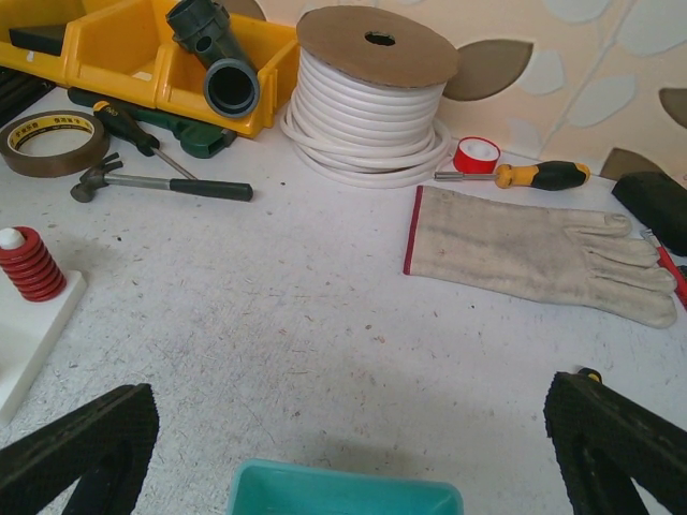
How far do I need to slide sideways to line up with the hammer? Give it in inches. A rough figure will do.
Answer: 10 to the left
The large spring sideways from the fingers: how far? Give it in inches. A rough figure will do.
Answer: 9 to the left
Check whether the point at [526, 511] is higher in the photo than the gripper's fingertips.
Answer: no
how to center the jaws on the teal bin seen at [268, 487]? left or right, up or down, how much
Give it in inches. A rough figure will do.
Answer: 2 to the left / 5 down
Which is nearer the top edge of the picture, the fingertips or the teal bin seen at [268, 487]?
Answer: the fingertips
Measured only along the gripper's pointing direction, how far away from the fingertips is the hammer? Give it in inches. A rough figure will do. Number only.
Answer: 13
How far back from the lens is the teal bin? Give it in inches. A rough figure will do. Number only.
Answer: 8
